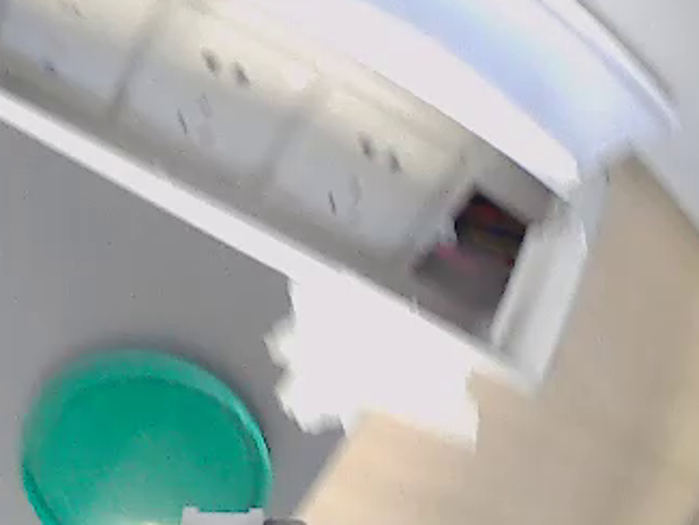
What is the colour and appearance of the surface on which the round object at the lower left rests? A plain grey surface
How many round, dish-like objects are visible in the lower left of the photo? There is one round, dish-like object.
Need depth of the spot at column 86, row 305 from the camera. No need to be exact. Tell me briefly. I'd say 18 cm.
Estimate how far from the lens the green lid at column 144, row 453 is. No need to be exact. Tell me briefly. Somewhere near 18 cm.
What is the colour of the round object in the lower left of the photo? Green
